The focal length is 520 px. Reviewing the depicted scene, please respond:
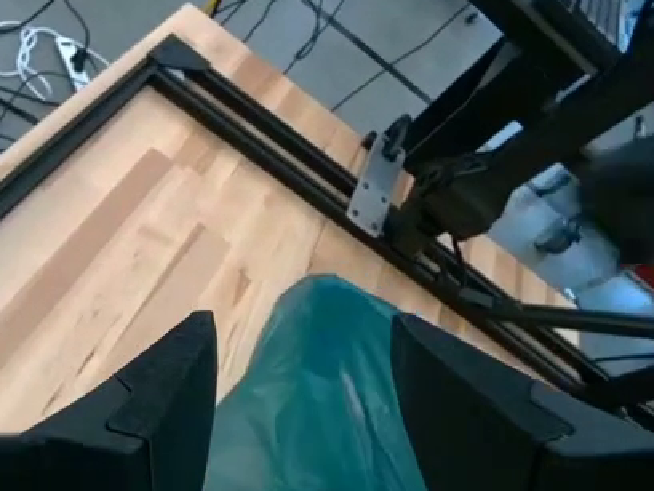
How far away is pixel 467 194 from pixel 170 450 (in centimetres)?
53.0

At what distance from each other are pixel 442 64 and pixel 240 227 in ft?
8.43

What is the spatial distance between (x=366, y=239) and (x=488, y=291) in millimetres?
195

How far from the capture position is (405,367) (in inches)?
3.99

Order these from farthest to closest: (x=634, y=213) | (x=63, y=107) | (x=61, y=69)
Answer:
(x=61, y=69)
(x=63, y=107)
(x=634, y=213)

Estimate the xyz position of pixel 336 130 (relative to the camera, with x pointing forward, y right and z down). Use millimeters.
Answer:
(764, 12, -168)

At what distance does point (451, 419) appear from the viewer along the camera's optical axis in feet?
0.27

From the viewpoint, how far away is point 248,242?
568mm

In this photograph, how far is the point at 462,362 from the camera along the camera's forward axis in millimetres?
83

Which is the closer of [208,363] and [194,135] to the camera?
[208,363]

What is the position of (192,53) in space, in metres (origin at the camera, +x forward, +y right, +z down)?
(0.637, -0.170, -0.242)

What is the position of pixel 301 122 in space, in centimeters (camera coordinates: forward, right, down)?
(72.4, -3.8, -17.1)

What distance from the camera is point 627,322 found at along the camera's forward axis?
651 millimetres

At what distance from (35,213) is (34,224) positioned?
0.040ft

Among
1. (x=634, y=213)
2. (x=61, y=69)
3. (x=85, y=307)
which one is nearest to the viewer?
(x=634, y=213)

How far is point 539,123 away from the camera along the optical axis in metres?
0.51

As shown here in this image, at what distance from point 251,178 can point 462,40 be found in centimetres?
293.1

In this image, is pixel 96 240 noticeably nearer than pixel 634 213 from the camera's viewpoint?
No

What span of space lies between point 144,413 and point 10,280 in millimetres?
414

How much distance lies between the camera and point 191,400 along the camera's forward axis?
7.6 cm

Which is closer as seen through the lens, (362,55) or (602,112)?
(602,112)

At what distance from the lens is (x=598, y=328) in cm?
66.0

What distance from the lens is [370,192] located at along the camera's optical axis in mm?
693
